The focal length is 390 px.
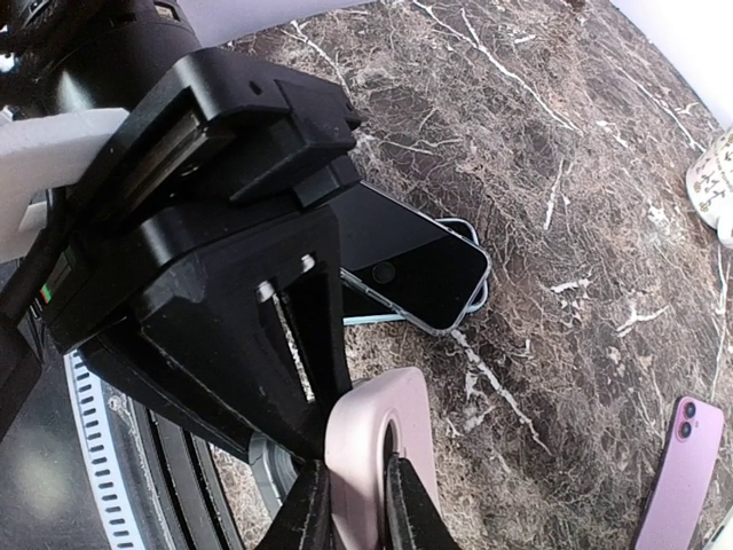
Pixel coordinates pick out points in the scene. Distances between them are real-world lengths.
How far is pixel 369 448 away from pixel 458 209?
27.0 cm

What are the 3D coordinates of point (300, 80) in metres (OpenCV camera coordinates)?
(-0.011, -0.041, 0.074)

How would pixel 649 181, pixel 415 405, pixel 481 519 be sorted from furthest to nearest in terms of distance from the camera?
pixel 649 181 > pixel 481 519 > pixel 415 405

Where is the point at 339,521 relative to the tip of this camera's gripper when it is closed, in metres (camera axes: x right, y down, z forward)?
(-0.003, -0.005, -0.029)

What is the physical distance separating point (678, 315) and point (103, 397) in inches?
20.54

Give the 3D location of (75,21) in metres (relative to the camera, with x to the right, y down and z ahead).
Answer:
(-0.068, -0.061, 0.064)

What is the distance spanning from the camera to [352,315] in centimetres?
28.4

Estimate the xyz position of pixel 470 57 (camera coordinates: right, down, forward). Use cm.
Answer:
(12.9, -24.6, 38.3)

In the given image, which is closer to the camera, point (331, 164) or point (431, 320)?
point (331, 164)

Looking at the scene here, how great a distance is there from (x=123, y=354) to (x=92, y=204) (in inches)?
1.41

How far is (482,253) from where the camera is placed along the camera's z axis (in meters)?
0.281

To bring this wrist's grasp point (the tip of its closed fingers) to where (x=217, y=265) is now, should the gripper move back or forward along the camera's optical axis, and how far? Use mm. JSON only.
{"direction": "back", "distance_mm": 26}

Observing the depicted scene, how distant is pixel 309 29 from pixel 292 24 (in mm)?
27

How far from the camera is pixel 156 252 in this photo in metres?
0.062

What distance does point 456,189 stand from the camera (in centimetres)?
32.7

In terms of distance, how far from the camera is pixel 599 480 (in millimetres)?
241

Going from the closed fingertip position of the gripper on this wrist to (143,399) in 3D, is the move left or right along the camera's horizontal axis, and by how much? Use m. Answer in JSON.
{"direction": "left", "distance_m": 0.057}

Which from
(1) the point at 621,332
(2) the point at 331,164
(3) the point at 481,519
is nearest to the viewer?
(2) the point at 331,164

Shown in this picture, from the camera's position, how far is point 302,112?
0.070m

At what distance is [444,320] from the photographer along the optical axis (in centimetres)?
26.6

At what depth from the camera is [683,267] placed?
29.3 cm

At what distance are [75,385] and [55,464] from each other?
0.266 ft

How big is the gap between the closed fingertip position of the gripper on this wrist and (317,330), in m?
0.043

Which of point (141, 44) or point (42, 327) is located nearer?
point (141, 44)

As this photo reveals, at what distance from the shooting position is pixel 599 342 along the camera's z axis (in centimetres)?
27.8

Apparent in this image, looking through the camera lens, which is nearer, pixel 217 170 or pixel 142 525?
pixel 217 170

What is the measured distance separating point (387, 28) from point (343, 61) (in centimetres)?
8.3
